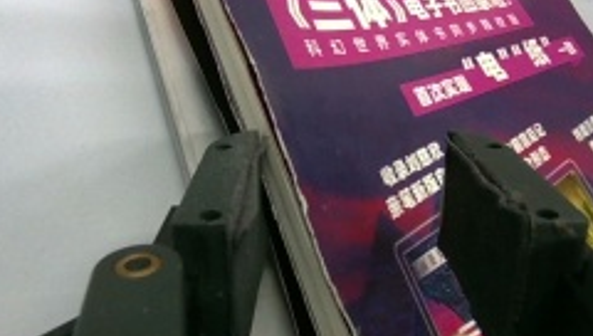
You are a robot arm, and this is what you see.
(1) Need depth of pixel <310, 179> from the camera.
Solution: 10.5 centimeters.
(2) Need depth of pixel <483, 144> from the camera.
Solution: 9.0 centimeters.
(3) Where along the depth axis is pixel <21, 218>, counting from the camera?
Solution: 9.9 centimeters.
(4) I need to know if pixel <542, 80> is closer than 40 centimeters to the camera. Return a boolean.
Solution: True
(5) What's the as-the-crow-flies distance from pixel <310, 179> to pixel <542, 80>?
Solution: 11.8 centimeters.
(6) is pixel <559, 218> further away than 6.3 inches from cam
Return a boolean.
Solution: False
